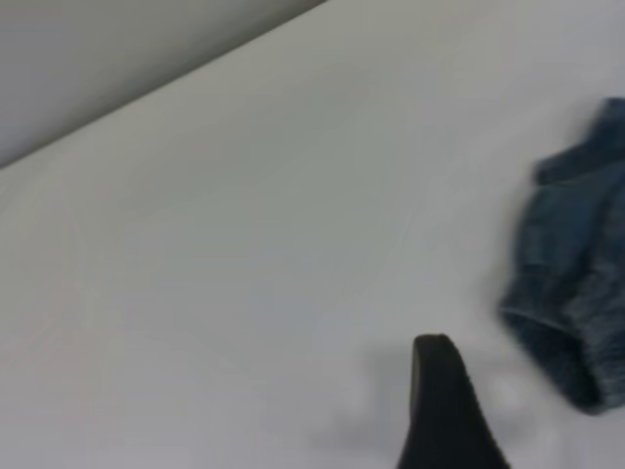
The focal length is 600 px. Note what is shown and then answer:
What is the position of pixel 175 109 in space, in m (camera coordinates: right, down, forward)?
(-0.150, -0.137, 0.627)

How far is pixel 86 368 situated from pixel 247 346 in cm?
15.9

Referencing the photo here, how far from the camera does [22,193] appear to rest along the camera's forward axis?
65.3cm

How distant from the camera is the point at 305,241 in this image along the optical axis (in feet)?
1.75

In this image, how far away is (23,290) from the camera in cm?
60.7

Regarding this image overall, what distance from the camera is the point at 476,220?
49.0cm

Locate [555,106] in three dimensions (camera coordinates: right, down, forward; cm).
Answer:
(19.5, -11.1, 49.9)

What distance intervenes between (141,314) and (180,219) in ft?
0.32

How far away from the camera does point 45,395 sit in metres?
0.55

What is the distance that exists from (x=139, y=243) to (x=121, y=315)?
0.236ft

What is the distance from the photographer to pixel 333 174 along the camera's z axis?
547 mm

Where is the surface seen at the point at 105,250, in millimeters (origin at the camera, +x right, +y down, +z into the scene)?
(-211, 9, 597)

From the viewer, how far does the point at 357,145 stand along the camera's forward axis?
548mm

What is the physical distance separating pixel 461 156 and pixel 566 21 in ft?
0.49

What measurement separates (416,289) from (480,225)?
7.4 centimetres

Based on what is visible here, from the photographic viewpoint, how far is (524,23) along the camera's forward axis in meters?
0.53

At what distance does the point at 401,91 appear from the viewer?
551 millimetres

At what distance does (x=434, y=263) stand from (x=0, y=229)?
462 millimetres
